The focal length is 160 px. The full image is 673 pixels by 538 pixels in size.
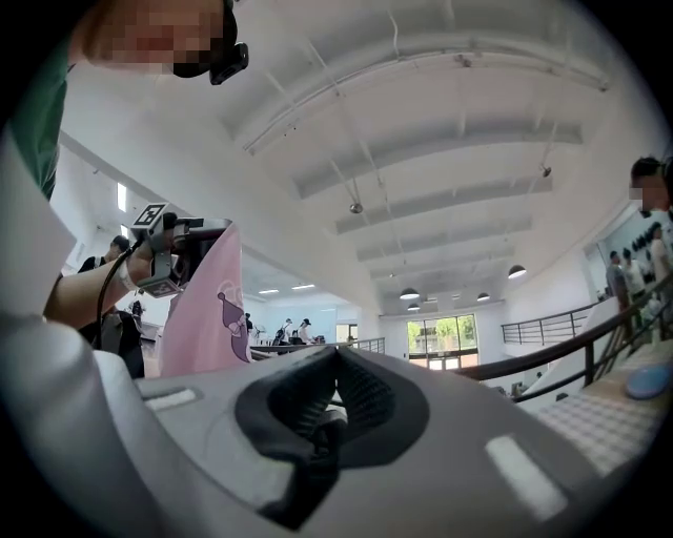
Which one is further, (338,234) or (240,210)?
(338,234)

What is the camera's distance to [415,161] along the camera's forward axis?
222.0cm

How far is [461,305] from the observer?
21.243 ft

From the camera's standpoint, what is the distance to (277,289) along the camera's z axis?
7.155 m

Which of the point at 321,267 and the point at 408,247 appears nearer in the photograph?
the point at 321,267

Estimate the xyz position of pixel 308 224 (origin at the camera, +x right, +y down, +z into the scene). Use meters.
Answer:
(-0.612, -0.990, 3.427)

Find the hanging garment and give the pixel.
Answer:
[206,310]

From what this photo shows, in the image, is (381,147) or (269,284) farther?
(269,284)

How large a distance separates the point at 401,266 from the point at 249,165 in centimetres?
594.9

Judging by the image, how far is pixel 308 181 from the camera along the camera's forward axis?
2.904 meters

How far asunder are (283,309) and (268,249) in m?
5.587

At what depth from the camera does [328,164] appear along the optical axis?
2.554 m

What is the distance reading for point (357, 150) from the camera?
2.283 meters

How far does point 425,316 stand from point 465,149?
7.086m

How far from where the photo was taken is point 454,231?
421.6cm

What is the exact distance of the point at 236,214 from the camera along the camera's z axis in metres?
1.894

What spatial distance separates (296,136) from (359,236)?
328.8cm

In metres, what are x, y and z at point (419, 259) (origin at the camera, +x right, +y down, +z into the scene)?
(3.138, -0.372, 5.616)
